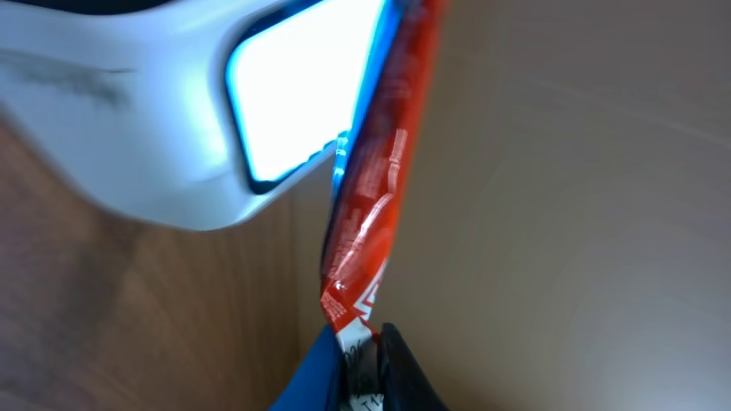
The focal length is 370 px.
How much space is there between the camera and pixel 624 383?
0.44 metres

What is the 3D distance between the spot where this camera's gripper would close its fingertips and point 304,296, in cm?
52.6

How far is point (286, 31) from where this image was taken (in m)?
0.11

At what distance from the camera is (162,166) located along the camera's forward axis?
0.361 ft

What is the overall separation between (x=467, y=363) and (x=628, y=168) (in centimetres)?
39.7

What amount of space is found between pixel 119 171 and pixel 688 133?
11.47 inches

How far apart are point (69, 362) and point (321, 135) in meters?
0.16

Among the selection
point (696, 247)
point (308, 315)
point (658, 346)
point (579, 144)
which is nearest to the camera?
point (579, 144)

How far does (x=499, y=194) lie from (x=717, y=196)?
135mm

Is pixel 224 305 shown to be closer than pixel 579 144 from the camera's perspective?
No

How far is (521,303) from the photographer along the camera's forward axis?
395 millimetres

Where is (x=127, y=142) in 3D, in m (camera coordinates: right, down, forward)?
(-0.065, -0.017, 0.102)

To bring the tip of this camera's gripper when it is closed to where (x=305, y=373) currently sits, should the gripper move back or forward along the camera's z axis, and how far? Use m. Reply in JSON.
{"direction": "back", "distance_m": 0.029}

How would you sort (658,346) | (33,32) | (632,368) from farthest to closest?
1. (632,368)
2. (658,346)
3. (33,32)

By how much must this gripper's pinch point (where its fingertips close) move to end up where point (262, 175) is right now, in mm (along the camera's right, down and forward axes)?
(-38, -46, 46)

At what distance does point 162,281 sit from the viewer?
227 millimetres

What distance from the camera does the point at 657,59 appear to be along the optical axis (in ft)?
0.65

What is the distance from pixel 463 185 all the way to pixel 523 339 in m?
0.25

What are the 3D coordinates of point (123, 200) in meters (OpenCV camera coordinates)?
(-0.087, -0.001, 0.135)

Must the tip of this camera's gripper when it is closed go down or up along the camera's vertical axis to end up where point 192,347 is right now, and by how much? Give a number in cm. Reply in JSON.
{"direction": "down", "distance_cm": 8.2}

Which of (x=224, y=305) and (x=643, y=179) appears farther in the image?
(x=224, y=305)

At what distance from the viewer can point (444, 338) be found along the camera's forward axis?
1.692 feet

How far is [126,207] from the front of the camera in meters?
0.14

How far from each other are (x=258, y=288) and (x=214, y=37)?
355mm

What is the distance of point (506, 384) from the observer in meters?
0.55

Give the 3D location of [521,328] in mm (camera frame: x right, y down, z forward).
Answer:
(186, 144, 430)

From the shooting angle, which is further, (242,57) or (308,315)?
(308,315)
